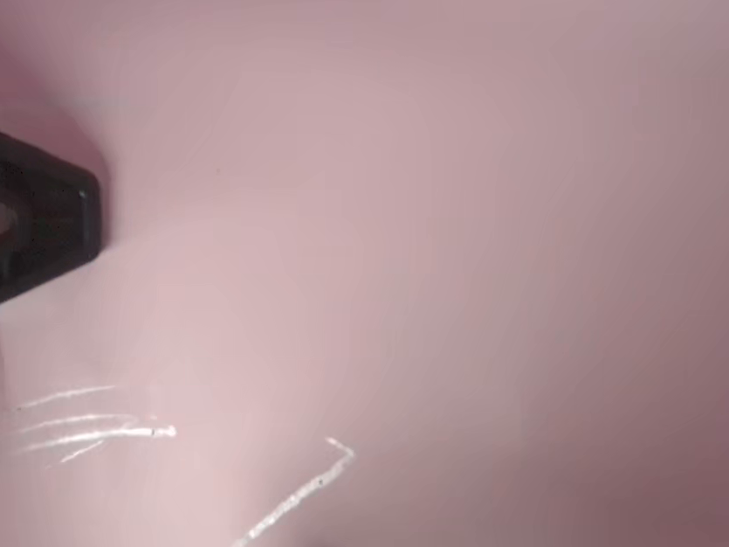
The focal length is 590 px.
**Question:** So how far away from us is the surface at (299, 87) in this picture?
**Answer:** 8.2 cm

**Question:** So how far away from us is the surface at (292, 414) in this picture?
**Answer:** 9.1 cm

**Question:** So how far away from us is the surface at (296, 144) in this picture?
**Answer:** 8.3 cm

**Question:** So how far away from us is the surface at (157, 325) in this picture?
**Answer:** 10.2 cm

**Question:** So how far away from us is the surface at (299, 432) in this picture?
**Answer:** 9.1 cm

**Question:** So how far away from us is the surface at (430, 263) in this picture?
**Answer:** 7.5 cm

